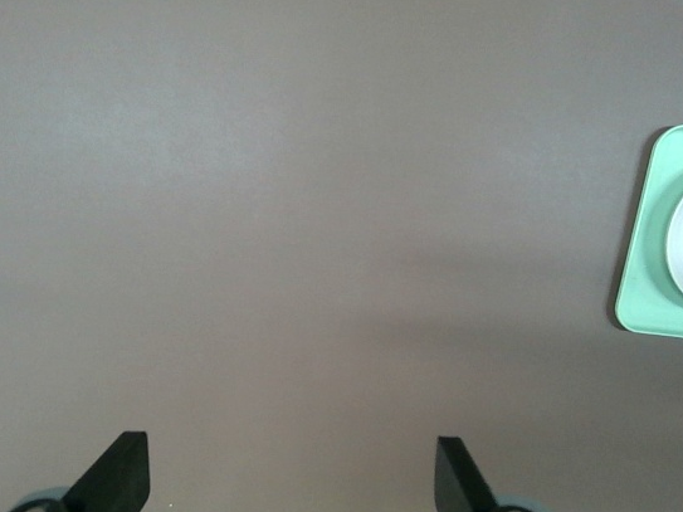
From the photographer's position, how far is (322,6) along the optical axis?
1.946 ft

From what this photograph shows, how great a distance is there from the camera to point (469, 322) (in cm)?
65.0

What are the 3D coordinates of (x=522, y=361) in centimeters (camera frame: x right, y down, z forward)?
(24.4, 14.3, 66.1)

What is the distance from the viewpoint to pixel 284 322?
0.639m

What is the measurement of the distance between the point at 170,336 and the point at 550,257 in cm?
51.0

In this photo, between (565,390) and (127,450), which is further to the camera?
(565,390)

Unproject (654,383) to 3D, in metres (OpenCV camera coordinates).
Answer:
(0.430, 0.175, 0.673)

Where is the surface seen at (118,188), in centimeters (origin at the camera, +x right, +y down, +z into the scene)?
(-28.2, -8.6, 60.9)

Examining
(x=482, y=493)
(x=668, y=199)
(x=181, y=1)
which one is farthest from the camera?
(x=668, y=199)

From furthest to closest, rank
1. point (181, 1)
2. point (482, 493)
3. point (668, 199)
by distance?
point (668, 199)
point (181, 1)
point (482, 493)

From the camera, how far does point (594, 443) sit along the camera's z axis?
2.231 feet

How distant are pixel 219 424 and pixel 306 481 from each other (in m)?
0.147

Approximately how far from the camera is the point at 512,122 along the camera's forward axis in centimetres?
62.0

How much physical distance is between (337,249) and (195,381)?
0.262 meters

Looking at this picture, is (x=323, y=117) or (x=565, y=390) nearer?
(x=323, y=117)

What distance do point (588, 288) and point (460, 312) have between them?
0.560 ft

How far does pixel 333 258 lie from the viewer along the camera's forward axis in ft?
2.072

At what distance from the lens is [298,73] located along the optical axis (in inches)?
23.68

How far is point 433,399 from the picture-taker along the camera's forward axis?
26.04 inches

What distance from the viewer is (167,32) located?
0.589m

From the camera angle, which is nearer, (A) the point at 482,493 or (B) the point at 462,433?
(A) the point at 482,493

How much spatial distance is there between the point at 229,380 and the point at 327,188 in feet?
0.944

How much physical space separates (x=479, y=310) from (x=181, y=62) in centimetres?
48.9
